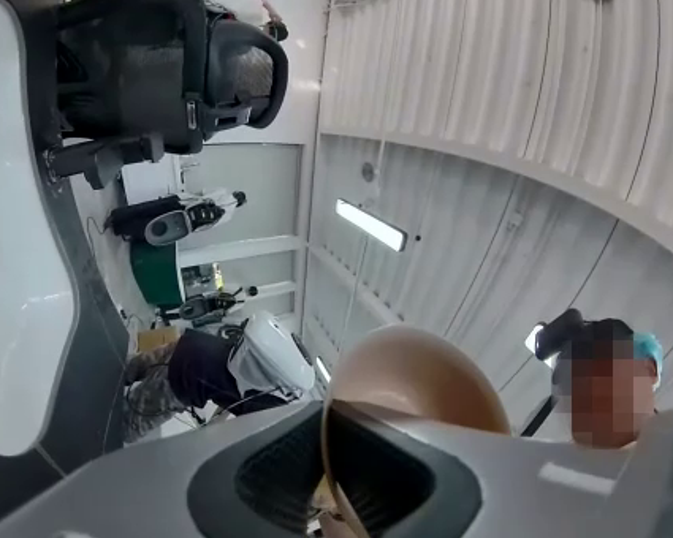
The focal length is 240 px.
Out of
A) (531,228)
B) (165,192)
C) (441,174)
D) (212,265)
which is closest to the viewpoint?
(531,228)

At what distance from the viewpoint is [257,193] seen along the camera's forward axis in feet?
11.485

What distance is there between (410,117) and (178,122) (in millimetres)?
2227

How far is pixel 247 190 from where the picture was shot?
3.395 metres

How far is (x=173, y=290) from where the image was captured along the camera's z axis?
8.904 ft

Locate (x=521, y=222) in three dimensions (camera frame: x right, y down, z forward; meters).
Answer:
(1.315, -0.348, 1.462)

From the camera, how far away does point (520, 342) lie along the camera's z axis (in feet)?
5.053

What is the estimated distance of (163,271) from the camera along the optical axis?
99.28 inches

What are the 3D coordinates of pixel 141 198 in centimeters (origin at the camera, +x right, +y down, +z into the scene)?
(-220.8, -84.4, 221.5)

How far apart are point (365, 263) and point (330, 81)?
2.663m

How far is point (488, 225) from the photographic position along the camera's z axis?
5.535 ft

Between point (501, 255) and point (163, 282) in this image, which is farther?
point (163, 282)

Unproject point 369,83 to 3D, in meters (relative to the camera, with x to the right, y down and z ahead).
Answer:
(0.396, -2.143, 2.376)

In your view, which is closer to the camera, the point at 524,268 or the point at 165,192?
the point at 524,268

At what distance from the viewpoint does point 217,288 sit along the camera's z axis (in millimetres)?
3796

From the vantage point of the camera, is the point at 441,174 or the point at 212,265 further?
the point at 212,265

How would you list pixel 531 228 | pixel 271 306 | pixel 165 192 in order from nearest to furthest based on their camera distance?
1. pixel 531 228
2. pixel 165 192
3. pixel 271 306

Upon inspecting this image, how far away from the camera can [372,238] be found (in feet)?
9.671

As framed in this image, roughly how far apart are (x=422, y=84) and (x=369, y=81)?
79.8 cm

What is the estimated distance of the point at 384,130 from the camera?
226.9cm

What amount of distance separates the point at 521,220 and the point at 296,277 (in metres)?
3.834

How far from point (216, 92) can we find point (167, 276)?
288.7 centimetres

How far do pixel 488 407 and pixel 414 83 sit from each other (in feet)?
8.707
